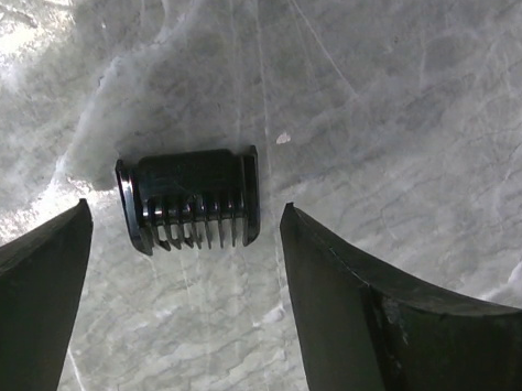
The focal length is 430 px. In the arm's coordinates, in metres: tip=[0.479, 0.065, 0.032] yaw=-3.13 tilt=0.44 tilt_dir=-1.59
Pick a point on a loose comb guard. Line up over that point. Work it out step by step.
Loose comb guard: at (189, 191)
Going straight down, the gripper lands at: (185, 206)
Offset right in the picture ≈ 0.002 m
Offset up in the picture ≈ 0.006 m
Picture right, in the arm's axes = (cos(yaw), sin(yaw)) = (cos(-3.13), sin(-3.13)) = (-1.000, -0.012)
Picture up, in the arm's axes = (-sin(yaw), cos(yaw)) = (0.012, -1.000)
Move = offset right * picture right + offset up * picture up = 0.002 * (-1.000, -0.012) + 0.006 * (0.012, -1.000) = (-0.002, -0.006) m
New position = tip + move = (0.479, 0.065) + (-0.002, -0.006) = (0.477, 0.059) m
Length of the move = sqrt((-0.002)^2 + (-0.006)^2) = 0.006 m
Lined up to begin with (within 0.02 m)? 0.006 < 0.02, so yes
